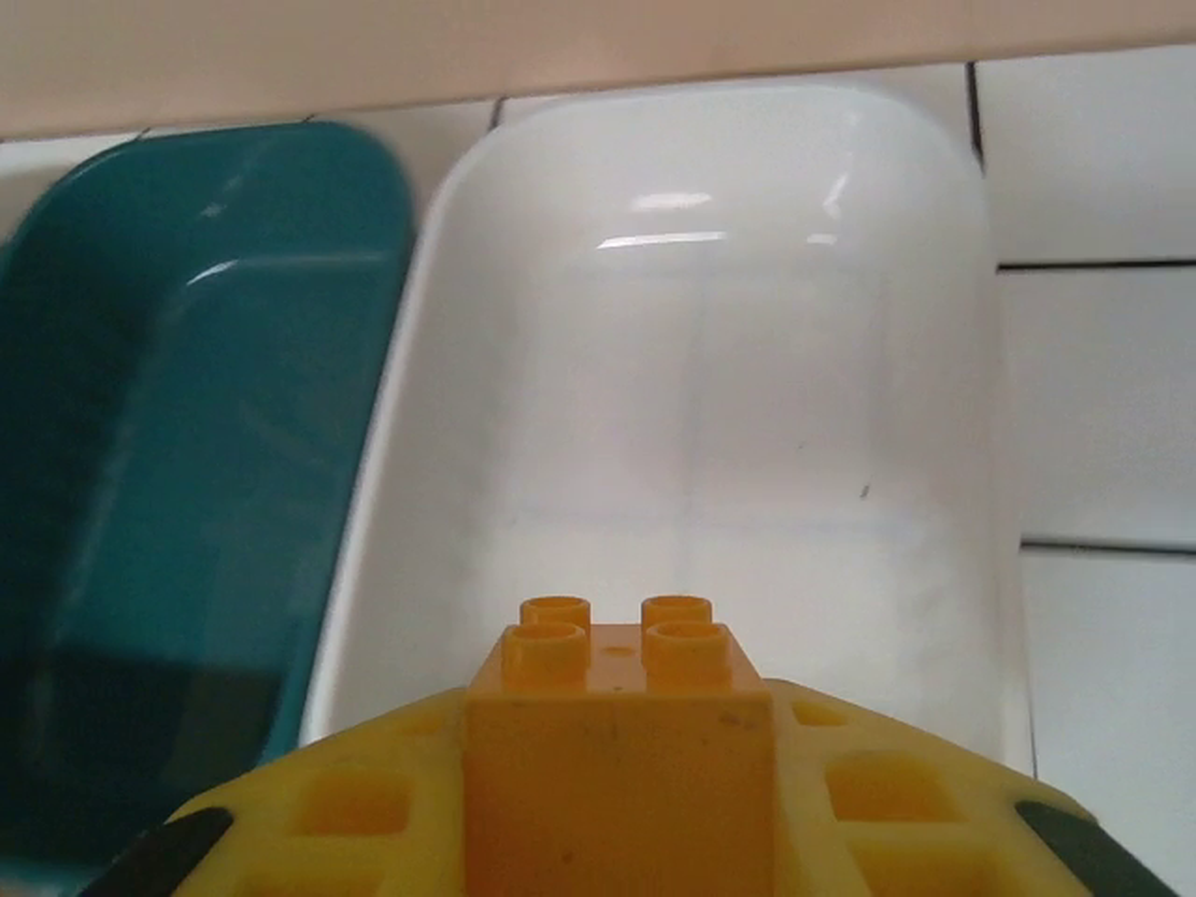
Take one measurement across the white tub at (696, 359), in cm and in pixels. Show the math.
Real size ≈ 16.1 cm
Opposite edges: (379, 403), (1001, 430)
Size in pixels = sqrt((1001 - 379)^2 + (430 - 403)^2) = 623 px
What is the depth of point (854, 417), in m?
0.24
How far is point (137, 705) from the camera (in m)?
0.26
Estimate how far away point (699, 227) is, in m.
0.27
